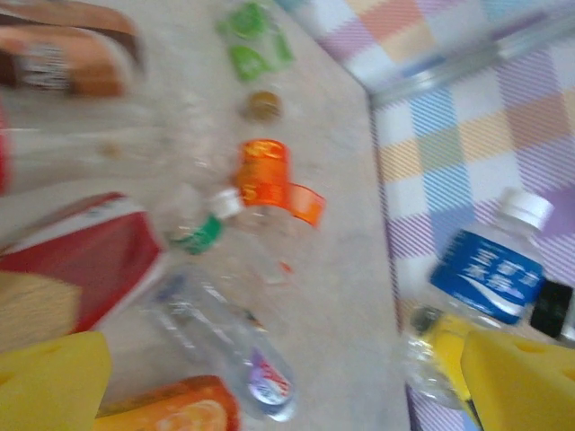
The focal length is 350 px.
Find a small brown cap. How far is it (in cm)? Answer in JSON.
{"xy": [262, 106], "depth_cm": 40.2}
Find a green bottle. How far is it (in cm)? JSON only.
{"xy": [246, 40], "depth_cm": 40.3}
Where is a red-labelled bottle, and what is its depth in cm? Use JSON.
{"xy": [89, 259], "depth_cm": 18.7}
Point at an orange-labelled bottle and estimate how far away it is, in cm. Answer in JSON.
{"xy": [265, 171], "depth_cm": 35.3}
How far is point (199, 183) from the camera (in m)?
0.29
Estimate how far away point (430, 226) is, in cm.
74.4
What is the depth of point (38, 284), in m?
0.17
